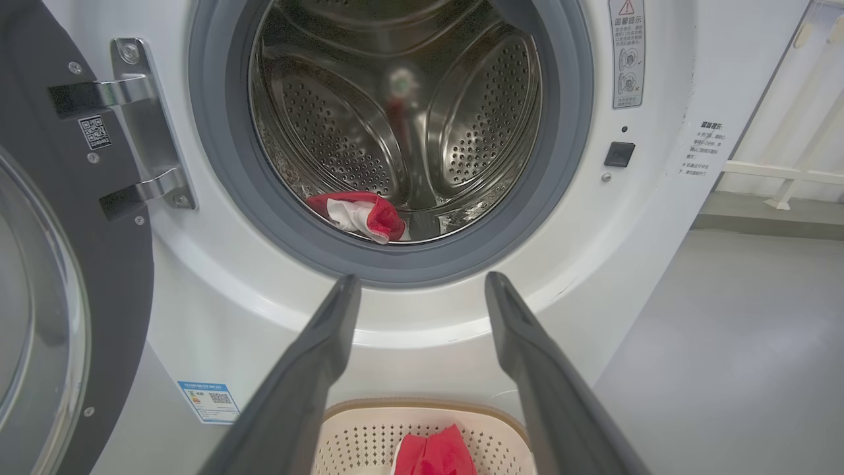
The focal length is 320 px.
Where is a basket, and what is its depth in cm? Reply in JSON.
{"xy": [367, 424], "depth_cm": 41.9}
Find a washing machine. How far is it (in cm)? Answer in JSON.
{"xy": [130, 239], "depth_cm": 23.9}
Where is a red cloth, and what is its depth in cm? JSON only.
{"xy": [432, 456], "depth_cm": 35.7}
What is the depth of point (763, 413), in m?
0.553
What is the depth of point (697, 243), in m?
1.054
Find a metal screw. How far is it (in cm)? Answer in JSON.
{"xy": [130, 55], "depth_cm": 22.4}
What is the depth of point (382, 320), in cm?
38.6
